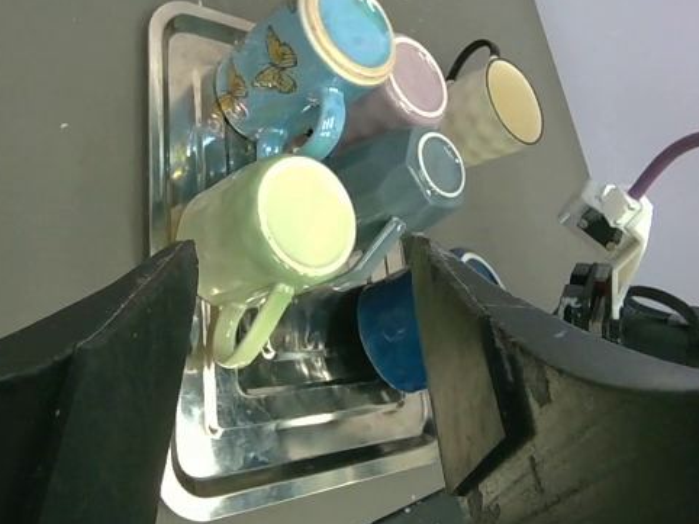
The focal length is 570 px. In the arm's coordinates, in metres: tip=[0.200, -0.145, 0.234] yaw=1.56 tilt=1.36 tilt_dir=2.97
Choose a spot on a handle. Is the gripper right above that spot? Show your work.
Handle: at (231, 354)
Going straight down, the gripper lands at: (63, 351)
Gap right in the picture ≈ 0.085 m
Gap up in the picture ≈ 0.002 m
Picture right, in the arm's axes = (cos(yaw), sin(yaw)) = (cos(1.56), sin(1.56)) = (0.011, 1.000)
Picture up, in the arm's axes = (-sin(yaw), cos(yaw)) = (-1.000, 0.011)
Move = gap right × picture right + gap up × picture up = 0.085 × (0.011, 1.000) + 0.002 × (-1.000, 0.011) = (-0.001, 0.085) m
Goal = tip + move = (0.200, -0.145) + (-0.001, 0.085) = (0.199, -0.060) m
Length of the move = √((-0.001)² + 0.085²) = 0.085 m
Lined up (within 0.02 m)? 0.085 ≥ 0.02, so no
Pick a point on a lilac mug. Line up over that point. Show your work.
Lilac mug: at (409, 100)
Going straight down, the gripper lands at: (63, 351)
Gap right in the picture ≈ 0.196 m
Gap up in the picture ≈ 0.191 m
Picture right, in the arm's axes = (cos(yaw), sin(yaw)) = (cos(1.56), sin(1.56)) = (0.011, 1.000)
Picture up, in the arm's axes = (-sin(yaw), cos(yaw)) = (-1.000, 0.011)
Move = gap right × picture right + gap up × picture up = 0.196 × (0.011, 1.000) + 0.191 × (-1.000, 0.011) = (-0.189, 0.198) m
Goal = tip + move = (0.200, -0.145) + (-0.189, 0.198) = (0.011, 0.053) m
Length of the move = √((-0.189)² + 0.198²) = 0.274 m
Lined up to begin with (within 0.02 m)? 0.274 ≥ 0.02, so no
